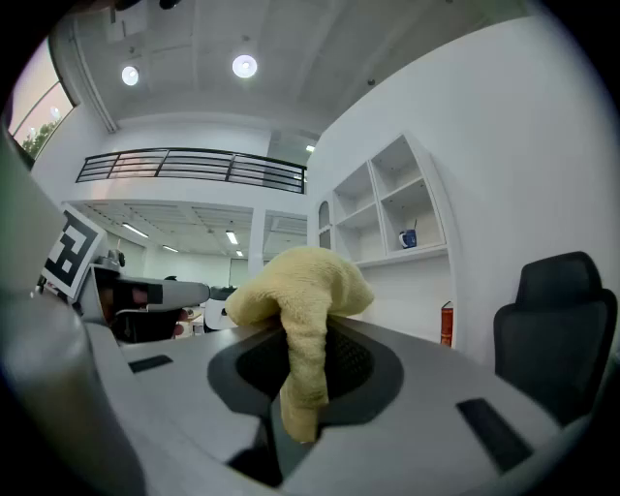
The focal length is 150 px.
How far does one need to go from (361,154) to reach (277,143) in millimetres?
3240

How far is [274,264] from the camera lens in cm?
9.5

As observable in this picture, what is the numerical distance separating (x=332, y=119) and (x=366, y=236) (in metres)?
3.701

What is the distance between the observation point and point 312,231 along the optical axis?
2.274 m

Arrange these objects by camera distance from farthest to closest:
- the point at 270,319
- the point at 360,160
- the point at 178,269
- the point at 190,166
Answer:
the point at 178,269 → the point at 190,166 → the point at 360,160 → the point at 270,319

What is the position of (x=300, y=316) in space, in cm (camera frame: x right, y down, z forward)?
(-0.5, 3.9, 7.5)

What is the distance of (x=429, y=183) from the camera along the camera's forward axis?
489mm

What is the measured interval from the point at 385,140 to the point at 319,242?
1055 mm

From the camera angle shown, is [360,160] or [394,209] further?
[360,160]

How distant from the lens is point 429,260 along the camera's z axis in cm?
67.7

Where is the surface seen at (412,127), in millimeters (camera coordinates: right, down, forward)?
(726, -837, 745)

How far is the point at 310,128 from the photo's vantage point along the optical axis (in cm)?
326.6

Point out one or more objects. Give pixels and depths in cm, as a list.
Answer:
- cloth (300,282): 8.3 cm

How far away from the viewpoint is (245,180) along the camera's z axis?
256.9cm

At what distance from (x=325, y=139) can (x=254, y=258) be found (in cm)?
226.7

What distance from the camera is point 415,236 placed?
1.969ft

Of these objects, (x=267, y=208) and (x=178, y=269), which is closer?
(x=267, y=208)

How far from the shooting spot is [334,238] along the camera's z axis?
106.3 cm
